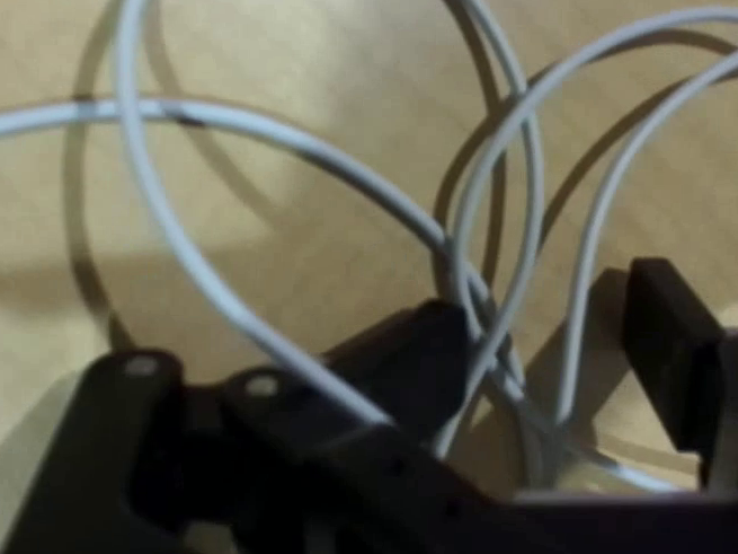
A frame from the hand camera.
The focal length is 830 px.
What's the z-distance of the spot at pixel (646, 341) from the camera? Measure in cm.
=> 14.7 cm, roughly.
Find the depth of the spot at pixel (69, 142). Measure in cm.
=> Somewhere near 12.7 cm.
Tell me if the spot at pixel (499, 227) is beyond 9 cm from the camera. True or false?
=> True.
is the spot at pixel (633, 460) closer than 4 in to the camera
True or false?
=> False.
